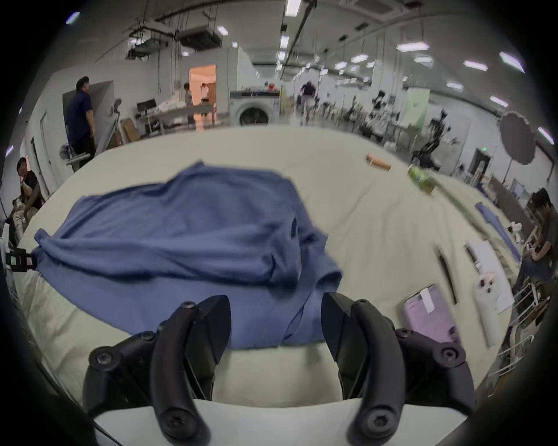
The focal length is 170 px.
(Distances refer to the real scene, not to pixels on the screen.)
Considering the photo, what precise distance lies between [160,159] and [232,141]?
272mm

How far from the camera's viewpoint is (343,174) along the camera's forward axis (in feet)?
1.238

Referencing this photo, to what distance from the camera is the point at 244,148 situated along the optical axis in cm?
48.8

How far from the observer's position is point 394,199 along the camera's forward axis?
0.315 metres

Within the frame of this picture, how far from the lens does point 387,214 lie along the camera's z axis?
0.884 ft

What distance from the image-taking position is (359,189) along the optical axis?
1.076 ft

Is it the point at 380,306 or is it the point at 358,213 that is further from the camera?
the point at 358,213

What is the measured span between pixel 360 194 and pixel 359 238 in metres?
0.136

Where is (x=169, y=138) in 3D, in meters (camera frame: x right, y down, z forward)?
(-0.595, -0.458, 0.691)

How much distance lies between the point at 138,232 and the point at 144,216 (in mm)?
40

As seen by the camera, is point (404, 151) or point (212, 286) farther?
point (404, 151)

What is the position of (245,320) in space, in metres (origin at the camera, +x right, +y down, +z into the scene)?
(-0.030, 0.088, 0.132)

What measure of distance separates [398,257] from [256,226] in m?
0.202

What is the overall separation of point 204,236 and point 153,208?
16.7 cm

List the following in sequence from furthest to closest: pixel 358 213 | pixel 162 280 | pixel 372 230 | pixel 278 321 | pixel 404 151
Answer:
pixel 404 151 → pixel 358 213 → pixel 372 230 → pixel 162 280 → pixel 278 321

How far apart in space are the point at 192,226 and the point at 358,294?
227 mm

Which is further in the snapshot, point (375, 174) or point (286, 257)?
point (375, 174)

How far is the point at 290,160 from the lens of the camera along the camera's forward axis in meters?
0.418

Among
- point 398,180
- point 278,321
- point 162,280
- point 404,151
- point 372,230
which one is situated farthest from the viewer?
point 404,151

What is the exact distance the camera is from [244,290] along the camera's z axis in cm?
15.5

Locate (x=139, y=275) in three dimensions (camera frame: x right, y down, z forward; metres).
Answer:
(-0.176, 0.065, 0.152)

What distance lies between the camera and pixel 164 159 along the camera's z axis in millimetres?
435

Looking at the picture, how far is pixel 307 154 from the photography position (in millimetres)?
468
